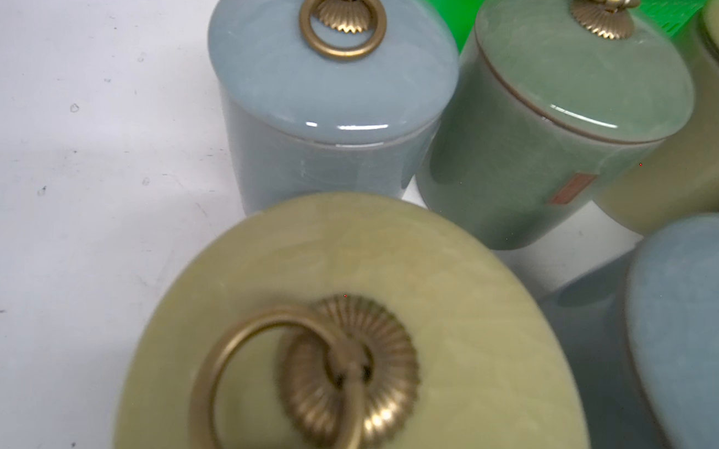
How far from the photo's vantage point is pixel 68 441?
12.6 centimetres

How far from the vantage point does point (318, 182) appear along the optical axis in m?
0.11

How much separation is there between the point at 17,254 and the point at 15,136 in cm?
6.2

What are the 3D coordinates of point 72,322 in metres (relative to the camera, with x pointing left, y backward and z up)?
(0.113, -0.142, -0.036)

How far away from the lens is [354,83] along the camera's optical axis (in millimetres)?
97

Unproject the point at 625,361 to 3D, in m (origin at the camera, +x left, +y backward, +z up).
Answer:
(-0.059, -0.086, -0.028)

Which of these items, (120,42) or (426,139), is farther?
(120,42)

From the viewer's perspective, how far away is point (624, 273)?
0.10m

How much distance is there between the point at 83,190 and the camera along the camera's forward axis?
0.547 feet

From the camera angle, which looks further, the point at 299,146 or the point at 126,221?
the point at 126,221

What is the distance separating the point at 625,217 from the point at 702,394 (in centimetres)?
15.1

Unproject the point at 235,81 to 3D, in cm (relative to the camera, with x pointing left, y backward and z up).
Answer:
(3.4, -9.8, 3.6)

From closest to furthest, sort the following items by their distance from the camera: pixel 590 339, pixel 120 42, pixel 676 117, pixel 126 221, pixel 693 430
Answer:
1. pixel 693 430
2. pixel 590 339
3. pixel 676 117
4. pixel 126 221
5. pixel 120 42

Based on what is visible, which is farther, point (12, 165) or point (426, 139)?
point (12, 165)

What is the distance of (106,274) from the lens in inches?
5.99

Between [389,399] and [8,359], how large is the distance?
0.16 metres

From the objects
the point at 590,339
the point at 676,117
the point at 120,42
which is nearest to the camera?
the point at 590,339

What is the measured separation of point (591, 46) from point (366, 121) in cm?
8.0

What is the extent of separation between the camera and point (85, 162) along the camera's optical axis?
0.568 feet

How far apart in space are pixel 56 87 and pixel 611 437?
268mm

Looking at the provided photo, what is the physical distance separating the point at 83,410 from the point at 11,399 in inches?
0.99

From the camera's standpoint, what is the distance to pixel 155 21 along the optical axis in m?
0.22

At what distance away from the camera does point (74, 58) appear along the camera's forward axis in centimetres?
20.0
